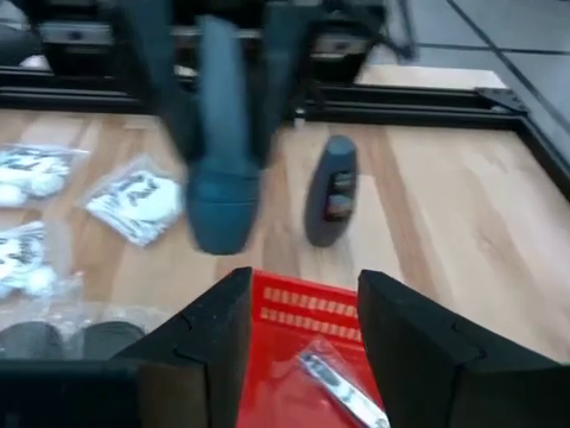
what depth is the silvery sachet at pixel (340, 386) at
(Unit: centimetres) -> Around 27.9 cm.
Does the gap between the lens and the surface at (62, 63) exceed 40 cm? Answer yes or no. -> no
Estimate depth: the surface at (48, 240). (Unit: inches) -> Approximately 13.7 in.
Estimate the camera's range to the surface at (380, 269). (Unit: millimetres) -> Maybe 370 mm.
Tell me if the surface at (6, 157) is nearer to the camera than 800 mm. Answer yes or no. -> yes
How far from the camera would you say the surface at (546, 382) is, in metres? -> 0.044 m from the camera.
